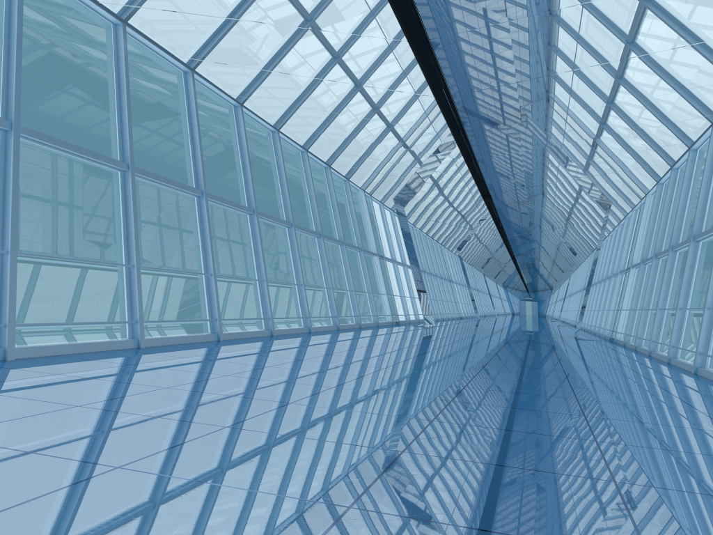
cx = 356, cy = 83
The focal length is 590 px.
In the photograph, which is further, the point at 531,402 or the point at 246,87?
the point at 246,87

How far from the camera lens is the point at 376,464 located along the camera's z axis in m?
2.77

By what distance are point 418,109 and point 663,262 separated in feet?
66.4

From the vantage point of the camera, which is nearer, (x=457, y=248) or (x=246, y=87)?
(x=246, y=87)

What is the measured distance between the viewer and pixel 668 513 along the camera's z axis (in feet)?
7.74

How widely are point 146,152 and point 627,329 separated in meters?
34.5

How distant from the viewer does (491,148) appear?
11446 millimetres

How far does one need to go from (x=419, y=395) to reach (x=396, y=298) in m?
16.2

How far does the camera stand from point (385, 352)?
351 inches

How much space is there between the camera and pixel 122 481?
90.4 inches

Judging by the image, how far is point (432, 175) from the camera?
1485 centimetres

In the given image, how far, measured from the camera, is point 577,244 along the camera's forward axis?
31.2 meters

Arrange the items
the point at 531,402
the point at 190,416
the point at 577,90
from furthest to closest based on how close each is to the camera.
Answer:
the point at 577,90
the point at 531,402
the point at 190,416

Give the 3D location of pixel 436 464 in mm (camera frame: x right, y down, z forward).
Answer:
(388, 1836, 2845)

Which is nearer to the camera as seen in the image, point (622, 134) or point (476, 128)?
point (476, 128)

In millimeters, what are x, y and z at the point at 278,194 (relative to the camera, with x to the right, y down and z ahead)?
(-4695, 6607, 35332)

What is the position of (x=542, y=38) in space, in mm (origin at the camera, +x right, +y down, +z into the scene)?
(2245, -543, 7107)

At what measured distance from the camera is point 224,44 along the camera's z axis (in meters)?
8.78

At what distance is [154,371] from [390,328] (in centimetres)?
1279

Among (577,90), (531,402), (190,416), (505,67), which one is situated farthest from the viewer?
(577,90)

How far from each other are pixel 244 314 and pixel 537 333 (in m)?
16.7

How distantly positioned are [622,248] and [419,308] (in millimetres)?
6957

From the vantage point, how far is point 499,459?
3.02m
